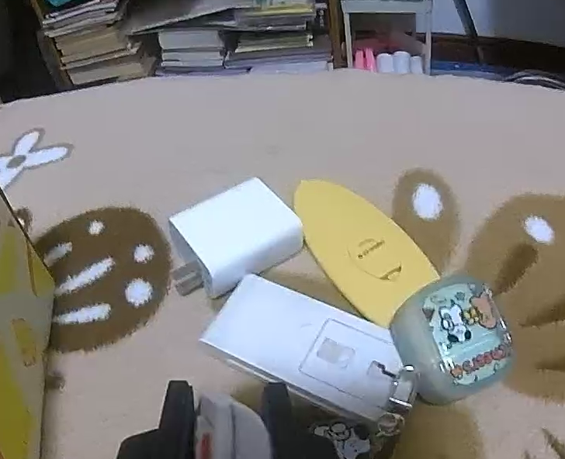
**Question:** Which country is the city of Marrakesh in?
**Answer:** Morocco

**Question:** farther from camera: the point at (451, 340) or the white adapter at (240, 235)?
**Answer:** The white adapter.

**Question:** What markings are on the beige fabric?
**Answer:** Brown and white floral shapes

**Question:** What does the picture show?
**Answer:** A gripper is over a beige patterned cloth holding a white power adapter, a yellow oval item, a white rectangular item and a small pale green case, with stacked books behind.

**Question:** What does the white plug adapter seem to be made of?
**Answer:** Plastic, with metal prongs

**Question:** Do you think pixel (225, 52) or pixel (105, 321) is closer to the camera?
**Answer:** Pixel (105, 321).

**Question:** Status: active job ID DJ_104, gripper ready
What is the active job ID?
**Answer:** DJ_104

